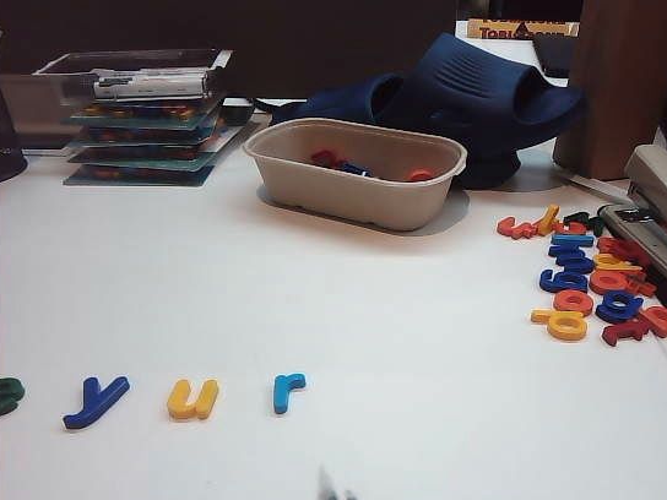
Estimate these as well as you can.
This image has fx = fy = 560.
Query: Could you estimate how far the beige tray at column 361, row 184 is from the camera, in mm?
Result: 428 mm
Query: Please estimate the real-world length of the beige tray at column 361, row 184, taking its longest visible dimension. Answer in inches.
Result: 6.6 in
